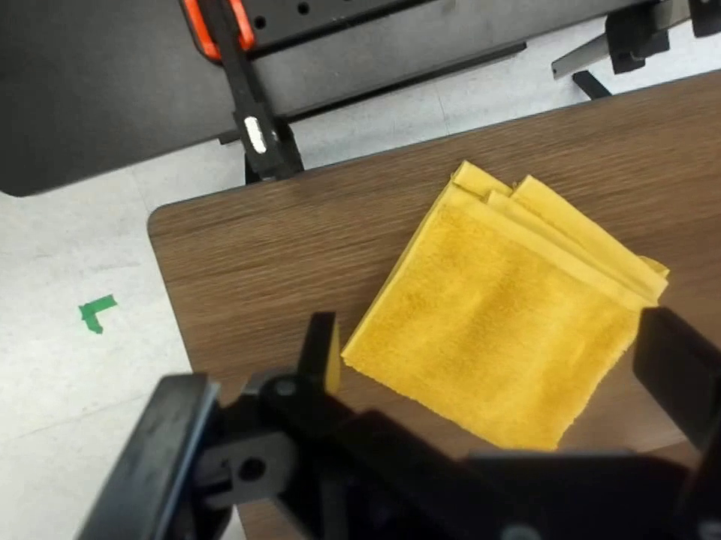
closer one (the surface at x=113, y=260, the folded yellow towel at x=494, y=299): The folded yellow towel at x=494, y=299.
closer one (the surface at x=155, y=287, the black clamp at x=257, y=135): The black clamp at x=257, y=135.
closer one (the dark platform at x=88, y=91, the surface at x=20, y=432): The dark platform at x=88, y=91.
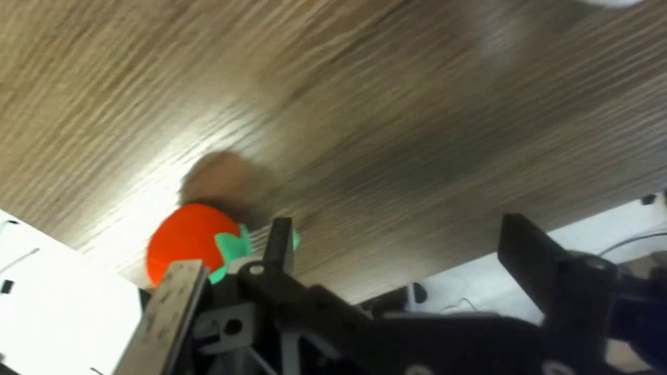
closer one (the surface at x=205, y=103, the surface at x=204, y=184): The surface at x=205, y=103.
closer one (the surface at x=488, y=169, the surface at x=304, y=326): The surface at x=304, y=326.
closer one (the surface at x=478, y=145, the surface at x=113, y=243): The surface at x=478, y=145.
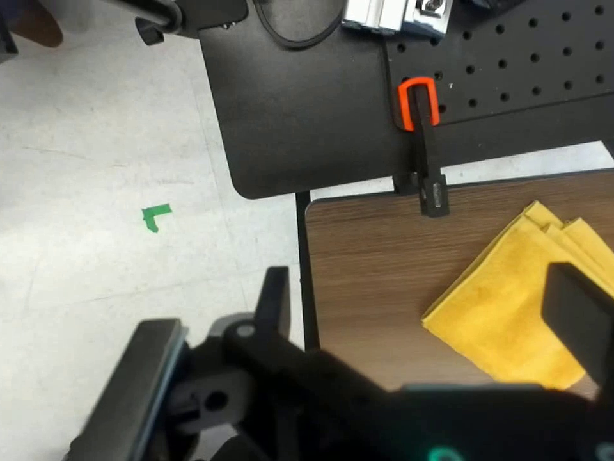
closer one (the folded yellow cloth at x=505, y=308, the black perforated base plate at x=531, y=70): The black perforated base plate.
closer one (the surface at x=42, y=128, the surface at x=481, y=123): The surface at x=481, y=123.
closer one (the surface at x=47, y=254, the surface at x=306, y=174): The surface at x=306, y=174.
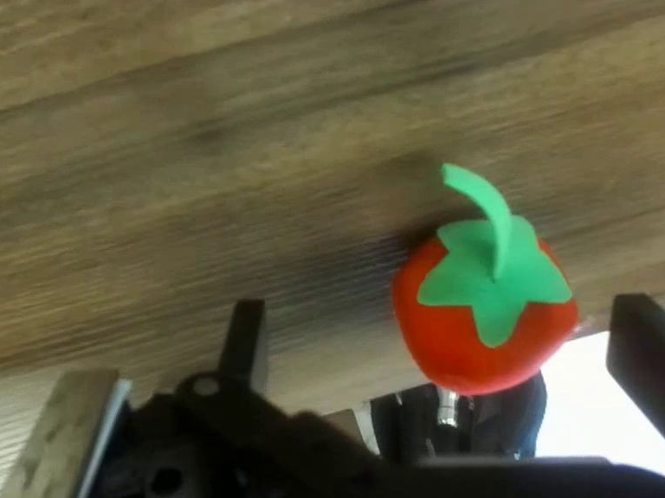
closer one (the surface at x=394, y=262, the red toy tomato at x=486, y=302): The red toy tomato at x=486, y=302.
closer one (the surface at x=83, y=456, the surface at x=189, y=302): The surface at x=83, y=456.
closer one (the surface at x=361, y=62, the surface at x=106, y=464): The surface at x=106, y=464.
